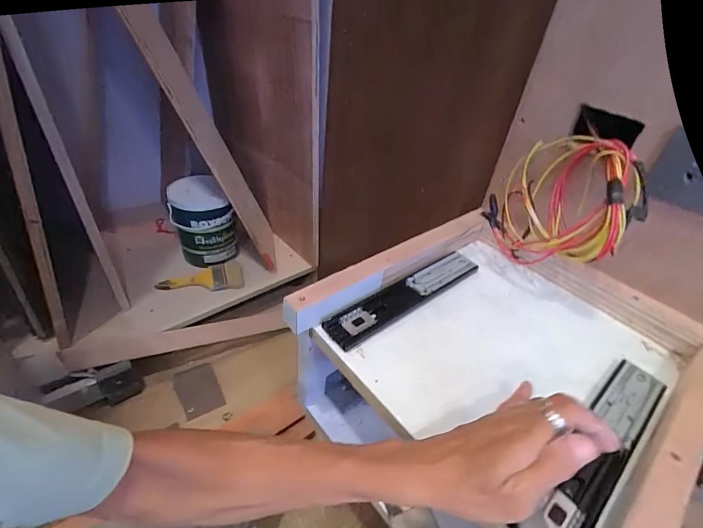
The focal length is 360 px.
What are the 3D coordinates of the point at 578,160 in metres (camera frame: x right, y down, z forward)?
(0.288, -0.132, 0.453)

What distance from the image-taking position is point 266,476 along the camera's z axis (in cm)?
27.6

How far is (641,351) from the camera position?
42.8 cm

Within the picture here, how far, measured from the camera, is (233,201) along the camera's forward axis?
1003mm

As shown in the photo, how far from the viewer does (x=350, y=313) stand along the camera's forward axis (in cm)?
42.3

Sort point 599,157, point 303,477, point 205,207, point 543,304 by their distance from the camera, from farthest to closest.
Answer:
point 205,207 > point 543,304 > point 599,157 > point 303,477

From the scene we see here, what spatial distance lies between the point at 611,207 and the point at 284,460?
411 millimetres

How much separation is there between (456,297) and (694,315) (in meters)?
0.278

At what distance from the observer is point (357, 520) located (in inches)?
27.67

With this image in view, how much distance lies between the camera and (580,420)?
257 mm

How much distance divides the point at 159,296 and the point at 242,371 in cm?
31.5

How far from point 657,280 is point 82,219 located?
0.980 meters

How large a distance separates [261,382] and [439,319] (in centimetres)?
69.0

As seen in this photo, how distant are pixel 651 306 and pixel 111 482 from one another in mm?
591

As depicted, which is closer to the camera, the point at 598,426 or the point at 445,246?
the point at 598,426

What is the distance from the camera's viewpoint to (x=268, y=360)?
98.8 cm

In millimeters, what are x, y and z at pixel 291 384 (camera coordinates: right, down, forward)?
(-165, 330, 981)

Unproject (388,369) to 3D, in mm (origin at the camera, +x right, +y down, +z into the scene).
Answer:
(39, 111, 376)

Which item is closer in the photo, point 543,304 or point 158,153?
point 543,304

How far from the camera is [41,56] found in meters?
0.936

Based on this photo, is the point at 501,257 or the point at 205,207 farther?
the point at 205,207

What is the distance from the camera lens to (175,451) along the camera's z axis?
298 millimetres

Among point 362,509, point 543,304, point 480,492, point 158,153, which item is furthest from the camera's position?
point 158,153
